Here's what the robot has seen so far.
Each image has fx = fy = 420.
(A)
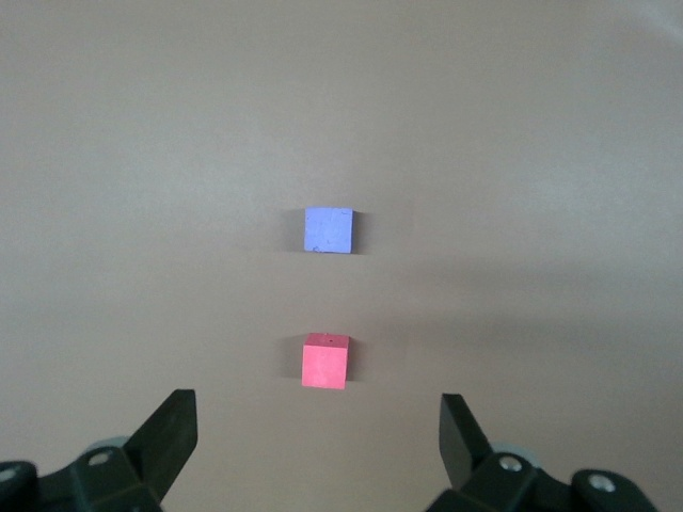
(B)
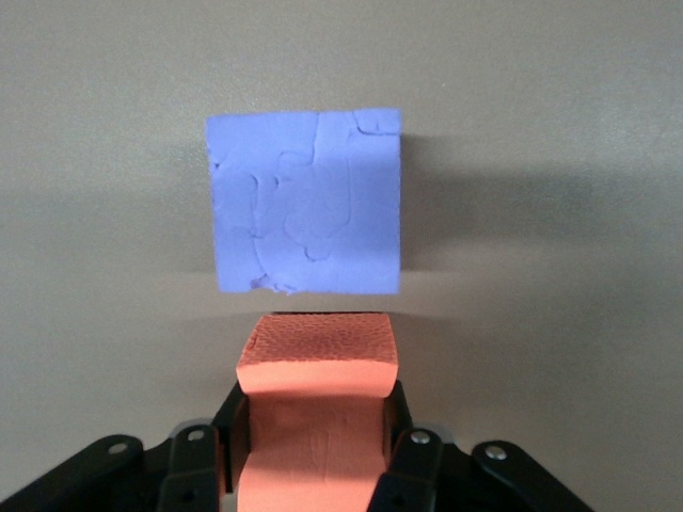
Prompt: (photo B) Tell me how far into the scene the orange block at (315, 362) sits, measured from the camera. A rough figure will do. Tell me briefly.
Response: It's about 14 cm away.

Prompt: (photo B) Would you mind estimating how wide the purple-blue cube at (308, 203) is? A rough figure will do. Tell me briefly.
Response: I'd say 6 cm.

